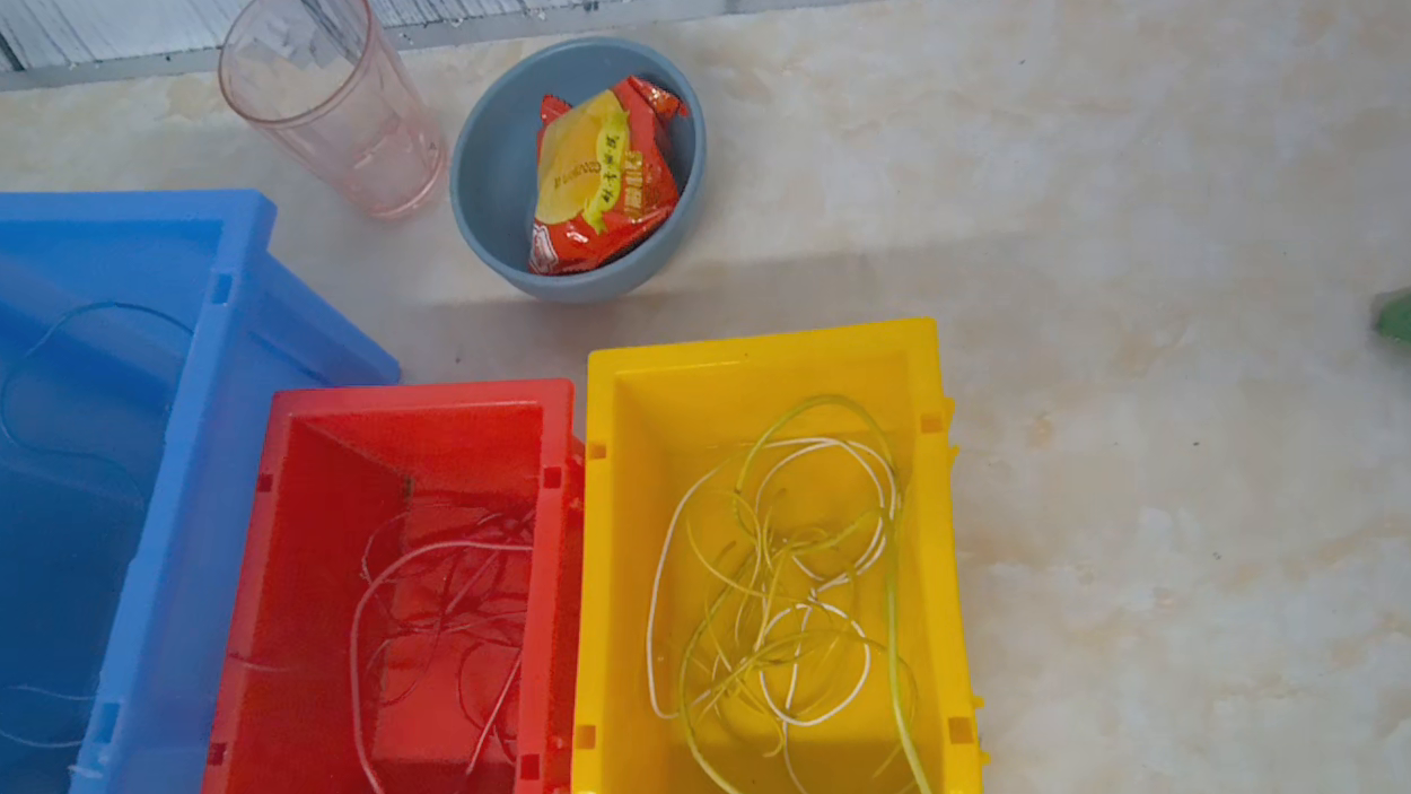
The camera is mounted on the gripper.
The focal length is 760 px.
Guess how far the blue bowl is from the lens. (Unit: inches) Digits only.
=> 13.8
Exceeds 10in in width: the blue bowl?
=> No.
